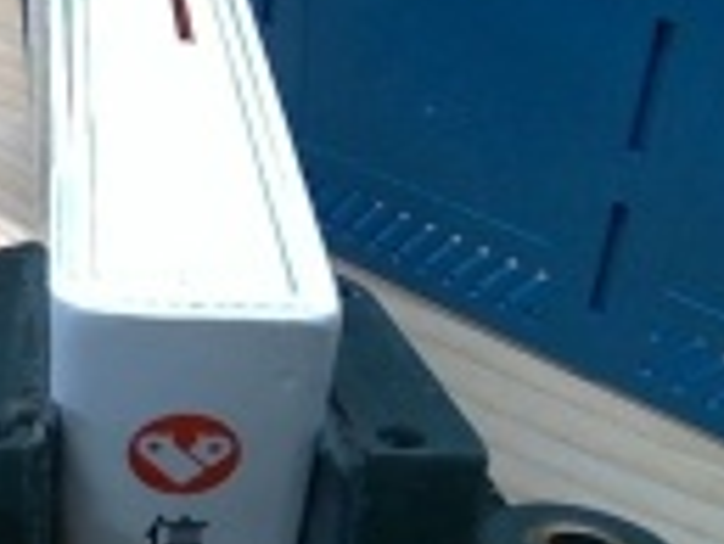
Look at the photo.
* **viewer distance to point (120, 193):** 8.2 cm
* **est. distance point (693, 288) to point (25, 518):** 18.3 cm
* **depth at point (25, 98):** 34.5 cm
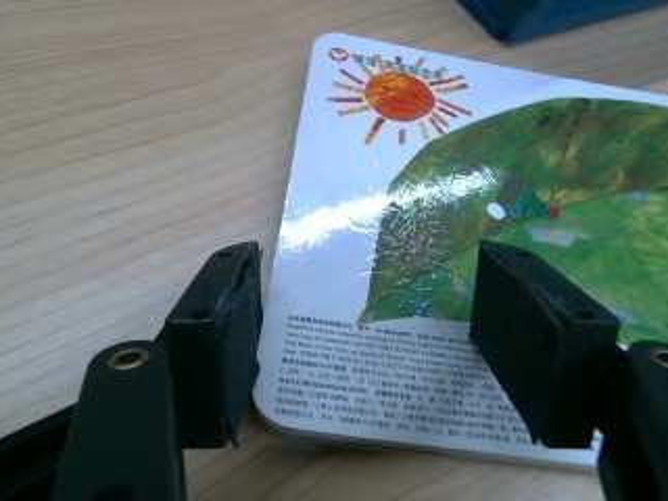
* **viewer distance to point (401, 103):** 15.4 cm
* **est. distance point (11, 155) to point (305, 103):** 8.8 cm
* **depth at point (583, 205):** 13.2 cm
